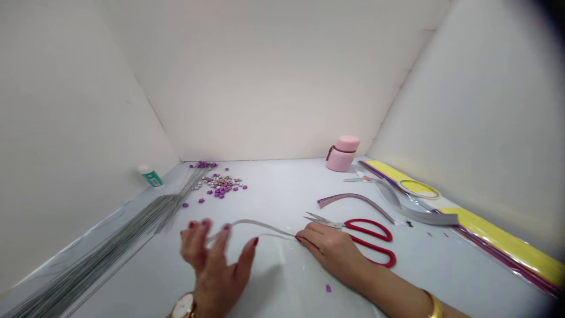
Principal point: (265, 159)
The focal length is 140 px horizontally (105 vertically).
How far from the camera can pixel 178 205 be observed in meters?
0.355

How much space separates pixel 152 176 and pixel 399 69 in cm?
88.3

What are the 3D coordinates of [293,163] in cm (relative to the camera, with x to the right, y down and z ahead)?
(11.6, 2.1, 57.1)

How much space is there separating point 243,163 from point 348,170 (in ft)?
1.335

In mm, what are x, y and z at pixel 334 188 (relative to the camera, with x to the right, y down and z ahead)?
(209, 120, 417)

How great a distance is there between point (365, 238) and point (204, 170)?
1.656ft

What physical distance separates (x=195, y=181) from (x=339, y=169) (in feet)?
1.640

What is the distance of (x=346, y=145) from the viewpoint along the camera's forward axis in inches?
17.78

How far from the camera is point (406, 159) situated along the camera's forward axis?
488mm

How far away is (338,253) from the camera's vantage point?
203 mm

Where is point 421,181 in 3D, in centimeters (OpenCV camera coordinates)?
(52.3, 9.8, 45.9)

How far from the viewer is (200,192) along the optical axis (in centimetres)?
40.1

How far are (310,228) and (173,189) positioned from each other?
0.386m

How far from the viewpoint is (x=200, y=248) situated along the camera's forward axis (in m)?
0.143

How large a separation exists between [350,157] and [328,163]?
3.04 inches

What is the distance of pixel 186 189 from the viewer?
0.409m

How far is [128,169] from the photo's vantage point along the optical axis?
37.5 cm

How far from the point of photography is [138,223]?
30.4 cm
